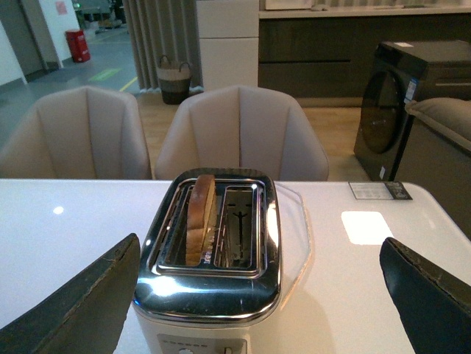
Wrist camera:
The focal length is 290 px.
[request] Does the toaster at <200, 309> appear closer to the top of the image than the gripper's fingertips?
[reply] No.
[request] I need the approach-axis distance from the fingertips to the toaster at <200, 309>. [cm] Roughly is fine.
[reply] 9 centimetres.
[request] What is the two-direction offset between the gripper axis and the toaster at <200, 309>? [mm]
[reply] It's 40 millimetres left and 161 millimetres down.
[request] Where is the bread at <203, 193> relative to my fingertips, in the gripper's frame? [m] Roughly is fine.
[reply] It's 0.05 metres left, 0.11 metres down and 0.21 metres forward.
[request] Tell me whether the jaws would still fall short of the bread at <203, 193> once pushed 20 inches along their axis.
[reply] no
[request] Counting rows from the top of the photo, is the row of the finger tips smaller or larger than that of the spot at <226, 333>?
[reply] The row number is smaller for the finger tips.
